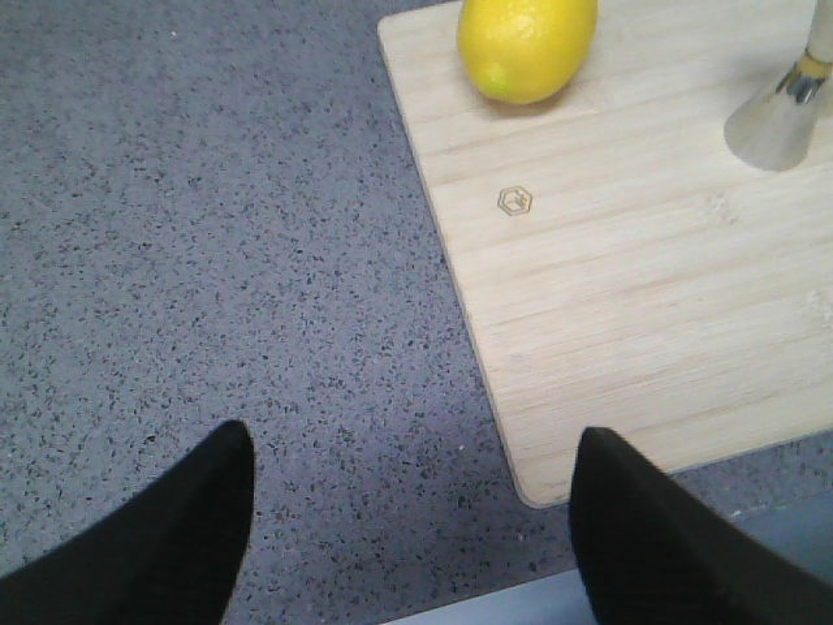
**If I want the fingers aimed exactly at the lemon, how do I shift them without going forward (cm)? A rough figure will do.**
Right: 5 centimeters / up: 7 centimeters

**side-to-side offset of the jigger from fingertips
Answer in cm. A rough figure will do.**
Right: 17 centimeters

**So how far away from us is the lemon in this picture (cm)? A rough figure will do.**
30 centimeters

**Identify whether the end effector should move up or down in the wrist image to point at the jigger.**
Up

